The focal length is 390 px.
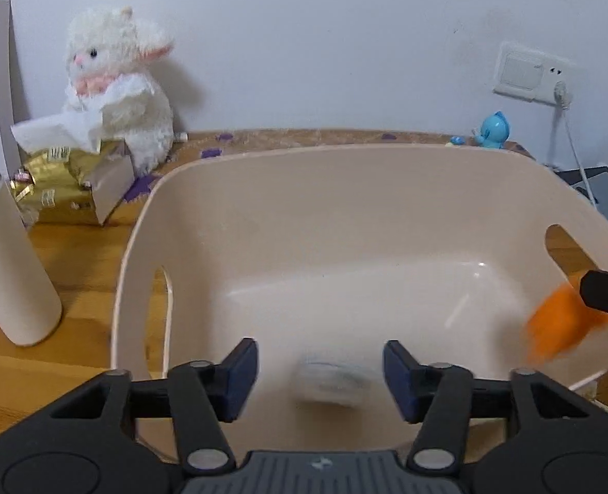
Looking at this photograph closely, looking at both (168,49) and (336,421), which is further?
(168,49)

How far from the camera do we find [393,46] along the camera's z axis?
497mm

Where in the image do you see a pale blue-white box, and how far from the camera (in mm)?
(332, 379), 228 mm

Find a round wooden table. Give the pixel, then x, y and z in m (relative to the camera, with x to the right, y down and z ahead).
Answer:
(78,248), at (-0.238, 0.001, 0.355)

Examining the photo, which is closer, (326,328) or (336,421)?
(336,421)

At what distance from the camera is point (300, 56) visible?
50.3 centimetres

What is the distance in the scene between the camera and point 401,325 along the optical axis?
28.8 cm

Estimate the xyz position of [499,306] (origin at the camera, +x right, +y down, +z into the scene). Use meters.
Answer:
(0.169, 0.051, 0.300)

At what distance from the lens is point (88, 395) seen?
0.264 ft

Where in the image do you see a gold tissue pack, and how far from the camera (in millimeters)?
(63, 181), 364 millimeters

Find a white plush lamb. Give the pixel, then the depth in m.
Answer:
(120, 83), 0.395 m

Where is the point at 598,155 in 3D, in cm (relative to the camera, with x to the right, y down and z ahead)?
(62.1, -19.8, 62.0)

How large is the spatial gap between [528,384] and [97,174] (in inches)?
16.49

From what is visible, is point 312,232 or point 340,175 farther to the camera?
point 312,232

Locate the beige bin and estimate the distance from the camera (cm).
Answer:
(218, 165), 25.0 cm

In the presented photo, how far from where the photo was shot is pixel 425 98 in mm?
552

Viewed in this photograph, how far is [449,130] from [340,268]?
0.399 meters

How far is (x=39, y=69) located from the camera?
45.8 centimetres

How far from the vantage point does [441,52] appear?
503 mm

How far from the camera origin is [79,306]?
296 mm

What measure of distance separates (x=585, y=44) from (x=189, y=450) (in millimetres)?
766

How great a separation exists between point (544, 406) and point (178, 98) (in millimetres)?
581
